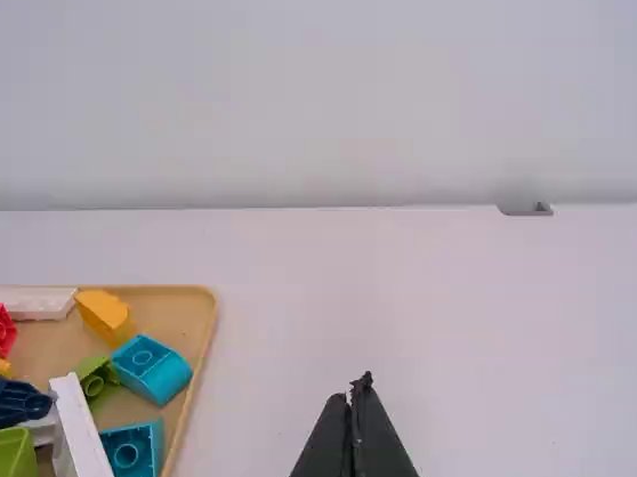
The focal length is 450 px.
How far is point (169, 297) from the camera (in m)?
0.409
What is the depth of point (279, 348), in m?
0.363
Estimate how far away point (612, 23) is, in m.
0.489
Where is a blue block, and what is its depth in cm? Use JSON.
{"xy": [152, 369], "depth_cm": 30.9}
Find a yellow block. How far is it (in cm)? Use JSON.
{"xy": [106, 317], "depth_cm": 33.9}
